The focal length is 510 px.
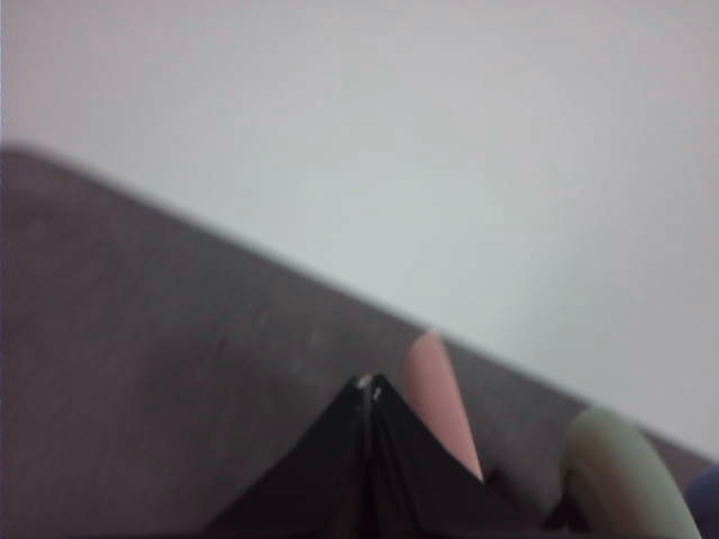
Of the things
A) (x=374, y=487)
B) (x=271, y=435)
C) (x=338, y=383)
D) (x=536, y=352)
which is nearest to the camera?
(x=374, y=487)

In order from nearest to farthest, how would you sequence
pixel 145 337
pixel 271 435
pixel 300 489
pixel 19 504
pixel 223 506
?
pixel 300 489, pixel 19 504, pixel 223 506, pixel 271 435, pixel 145 337

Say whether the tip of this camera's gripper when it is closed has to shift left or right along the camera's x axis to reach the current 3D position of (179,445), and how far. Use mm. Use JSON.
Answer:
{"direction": "left", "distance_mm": 133}

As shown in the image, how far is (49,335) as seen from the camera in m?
0.390

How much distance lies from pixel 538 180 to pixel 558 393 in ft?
1.179

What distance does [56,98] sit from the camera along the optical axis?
2.186ft

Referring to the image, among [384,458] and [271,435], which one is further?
[271,435]

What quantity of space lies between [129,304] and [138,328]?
0.035 metres

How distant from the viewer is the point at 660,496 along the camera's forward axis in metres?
0.293

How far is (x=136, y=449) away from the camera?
1.112 feet

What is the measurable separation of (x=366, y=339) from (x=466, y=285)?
0.657 feet

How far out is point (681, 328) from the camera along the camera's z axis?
31.25 inches

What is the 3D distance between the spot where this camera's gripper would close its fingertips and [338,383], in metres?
0.423

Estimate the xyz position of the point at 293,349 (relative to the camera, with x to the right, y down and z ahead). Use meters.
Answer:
(-0.080, 0.086, 0.548)

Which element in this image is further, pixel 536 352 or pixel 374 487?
pixel 536 352

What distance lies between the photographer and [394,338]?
711mm

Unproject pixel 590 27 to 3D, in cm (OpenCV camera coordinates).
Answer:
(27.8, -30.3, 64.1)

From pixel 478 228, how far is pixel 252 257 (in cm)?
32.4

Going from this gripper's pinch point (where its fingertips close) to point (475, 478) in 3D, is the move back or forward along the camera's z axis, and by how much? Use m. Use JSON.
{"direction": "back", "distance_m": 0.045}

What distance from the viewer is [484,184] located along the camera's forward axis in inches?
28.11

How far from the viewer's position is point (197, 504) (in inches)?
12.82

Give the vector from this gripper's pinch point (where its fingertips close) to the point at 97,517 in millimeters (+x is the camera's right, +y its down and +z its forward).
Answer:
(-152, 109, 163)

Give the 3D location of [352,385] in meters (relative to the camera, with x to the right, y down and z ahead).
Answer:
(-0.004, 0.026, 0.116)

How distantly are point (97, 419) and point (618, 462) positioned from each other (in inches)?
13.34

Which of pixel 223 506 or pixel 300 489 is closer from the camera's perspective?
pixel 300 489

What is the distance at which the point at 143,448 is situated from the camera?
343 mm

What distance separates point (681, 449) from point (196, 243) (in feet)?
2.748
